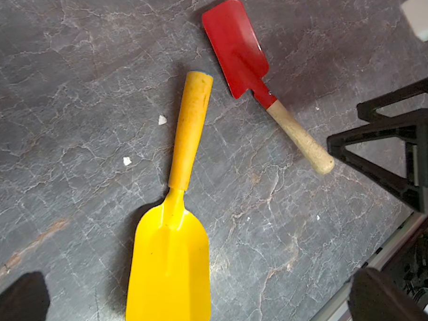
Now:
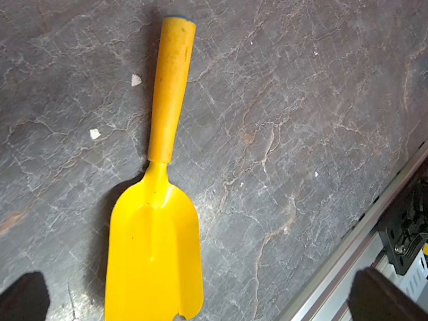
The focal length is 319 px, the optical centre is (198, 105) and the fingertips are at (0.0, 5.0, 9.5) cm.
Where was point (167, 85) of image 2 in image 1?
[187, 125]
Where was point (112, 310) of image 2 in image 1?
[131, 314]
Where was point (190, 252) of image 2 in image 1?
[200, 273]
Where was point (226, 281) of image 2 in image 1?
[232, 308]
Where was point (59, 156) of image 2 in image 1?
[98, 177]
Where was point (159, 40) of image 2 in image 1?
[183, 89]
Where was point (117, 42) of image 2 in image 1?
[150, 89]
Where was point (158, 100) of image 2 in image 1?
[179, 137]
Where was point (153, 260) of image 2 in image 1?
[168, 276]
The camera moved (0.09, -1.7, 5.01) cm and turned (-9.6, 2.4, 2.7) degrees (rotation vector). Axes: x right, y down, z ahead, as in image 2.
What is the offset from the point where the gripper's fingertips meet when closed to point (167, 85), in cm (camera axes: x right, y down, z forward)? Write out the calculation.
Same point in image 1: (187, 125)
Lens distortion: small, but non-square pixels can throw off triangulation
Depth by eye ≈ 23.2 cm
Right of the camera ≈ -2.3 cm
Down from the camera ≈ -1.3 cm
From the fingertips = (right, down, depth) - fingertips = (-2.3, -1.3, 23.2) - (0.0, 5.0, 9.5) = (-2.3, -6.3, 13.7) cm
If I closed now, would that point be between the fingertips? no
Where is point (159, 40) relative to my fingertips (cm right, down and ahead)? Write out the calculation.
Same point in image 1: (183, 89)
Lens distortion: small
Corrected for the turn = (183, 89) rotated by (9.6, -2.4, -2.7) degrees = (167, 35)
Shift in x = 167 - 159 = 8 px, too small to triangulate
Depth by eye ≈ 23.9 cm
Right of the camera ≈ -2.9 cm
Down from the camera ≈ -4.5 cm
From the fingertips = (right, down, depth) - fingertips = (-2.9, -4.5, 23.9) - (0.0, 5.0, 9.5) = (-2.9, -9.5, 14.4) cm
If I closed now, would that point be between the fingertips? no
